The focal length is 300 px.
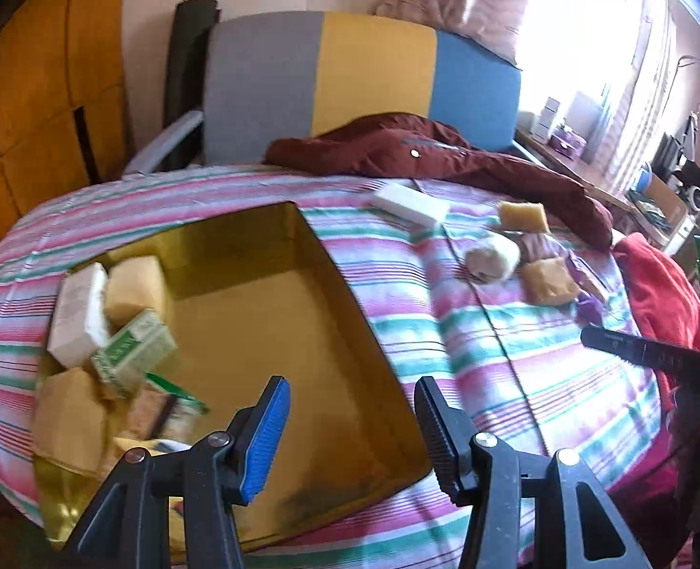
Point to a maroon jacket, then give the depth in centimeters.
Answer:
(430, 154), 45.3 centimeters

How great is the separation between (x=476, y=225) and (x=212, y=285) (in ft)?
1.20

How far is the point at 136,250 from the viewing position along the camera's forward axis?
9.75 inches

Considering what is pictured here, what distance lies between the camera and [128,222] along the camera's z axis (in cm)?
33.9

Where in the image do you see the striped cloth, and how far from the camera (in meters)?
(478, 351), 0.254 meters

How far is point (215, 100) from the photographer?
0.77 meters

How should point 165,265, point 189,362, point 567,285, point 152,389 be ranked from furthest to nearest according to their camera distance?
point 567,285 > point 165,265 > point 189,362 > point 152,389

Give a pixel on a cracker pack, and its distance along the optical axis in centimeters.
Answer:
[159, 407], 16.4 centimeters

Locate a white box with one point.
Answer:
(78,312)

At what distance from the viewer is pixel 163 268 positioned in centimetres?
27.6

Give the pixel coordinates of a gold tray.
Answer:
(272, 324)

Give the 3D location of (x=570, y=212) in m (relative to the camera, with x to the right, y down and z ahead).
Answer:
(0.461, -0.160, 0.481)

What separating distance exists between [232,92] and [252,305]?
878 millimetres

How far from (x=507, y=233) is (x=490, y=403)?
28.6 cm

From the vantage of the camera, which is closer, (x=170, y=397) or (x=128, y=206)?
(x=170, y=397)

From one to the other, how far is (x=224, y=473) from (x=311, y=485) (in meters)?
0.14

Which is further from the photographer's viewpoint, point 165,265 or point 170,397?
point 165,265

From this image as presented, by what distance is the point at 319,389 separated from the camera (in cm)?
21.9

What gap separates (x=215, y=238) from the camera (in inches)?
11.30

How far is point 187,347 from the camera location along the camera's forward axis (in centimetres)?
22.6

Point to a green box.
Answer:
(134, 349)

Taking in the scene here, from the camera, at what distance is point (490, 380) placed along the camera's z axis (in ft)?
0.76

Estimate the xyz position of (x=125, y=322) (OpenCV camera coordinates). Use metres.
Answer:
(-0.203, 0.031, 0.209)
